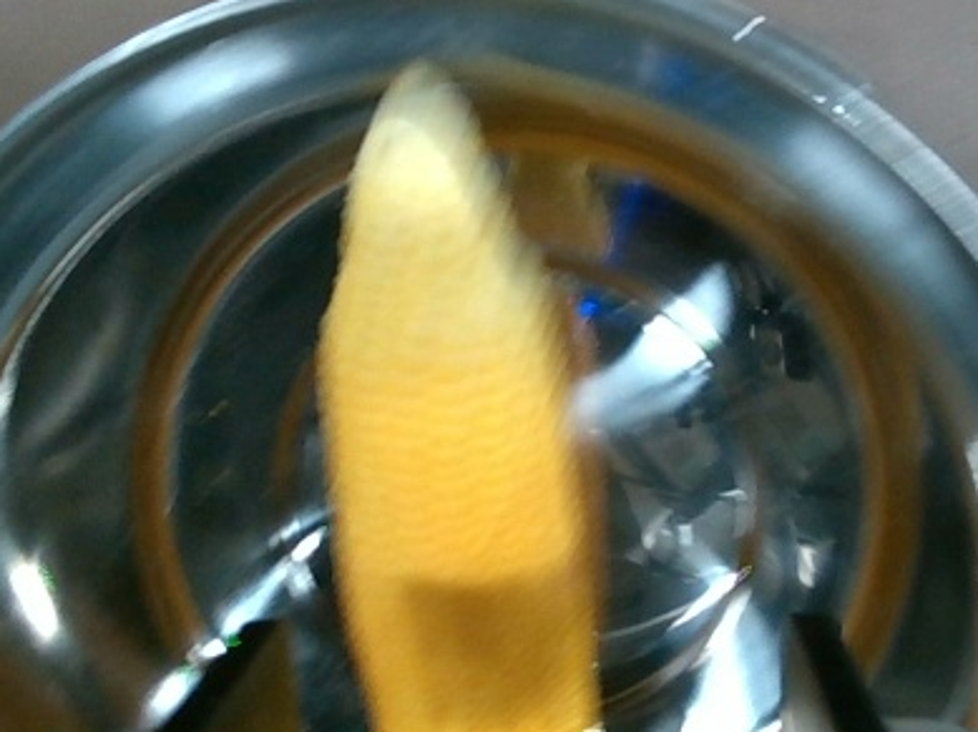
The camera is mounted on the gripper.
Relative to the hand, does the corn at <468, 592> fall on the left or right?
Left, that's it.
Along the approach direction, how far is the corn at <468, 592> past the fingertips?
Still 0.023 metres.
